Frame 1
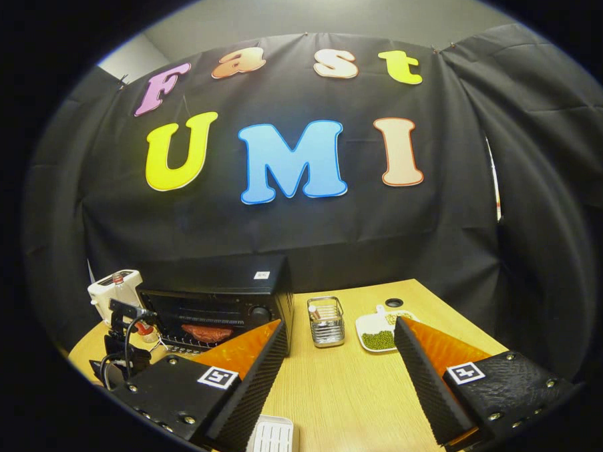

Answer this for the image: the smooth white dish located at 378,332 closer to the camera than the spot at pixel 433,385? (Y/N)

N

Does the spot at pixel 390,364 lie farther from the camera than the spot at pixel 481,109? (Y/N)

N

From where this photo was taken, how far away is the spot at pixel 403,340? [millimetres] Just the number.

105

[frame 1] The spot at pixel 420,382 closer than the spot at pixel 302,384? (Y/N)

Y

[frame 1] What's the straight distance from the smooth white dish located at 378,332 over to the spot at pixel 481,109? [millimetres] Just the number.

955

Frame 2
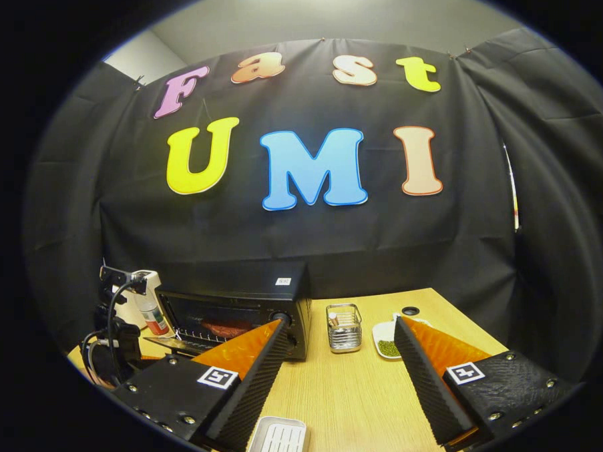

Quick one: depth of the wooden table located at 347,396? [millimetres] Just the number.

244

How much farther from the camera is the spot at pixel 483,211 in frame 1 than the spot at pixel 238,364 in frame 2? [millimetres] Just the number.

486

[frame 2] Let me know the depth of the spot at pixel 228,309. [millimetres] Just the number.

362

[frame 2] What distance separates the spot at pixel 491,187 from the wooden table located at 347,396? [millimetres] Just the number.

833

